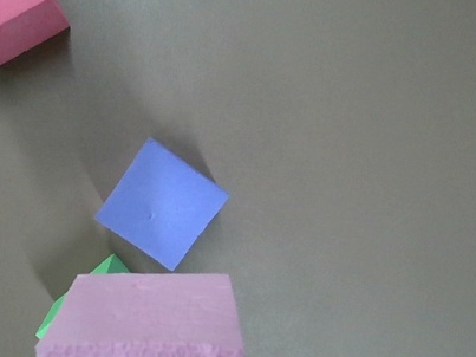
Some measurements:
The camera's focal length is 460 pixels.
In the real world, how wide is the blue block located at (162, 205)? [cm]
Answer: around 5.9 cm
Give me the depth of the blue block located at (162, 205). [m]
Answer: around 0.280 m
